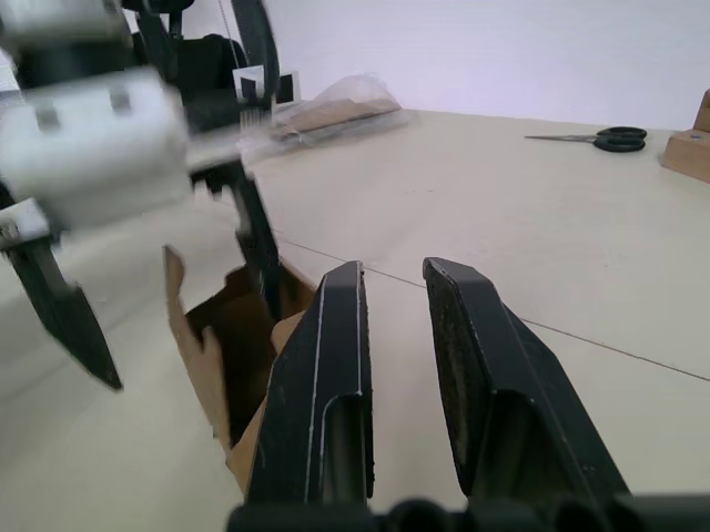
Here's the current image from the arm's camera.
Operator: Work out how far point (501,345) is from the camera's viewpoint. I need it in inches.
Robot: 2.5 in from the camera.
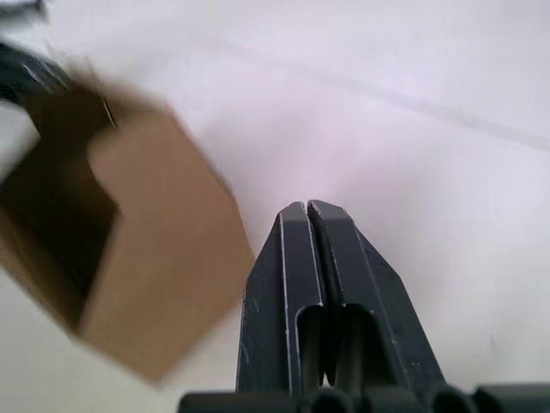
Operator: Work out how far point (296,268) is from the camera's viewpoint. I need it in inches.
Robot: 2.6 in from the camera.
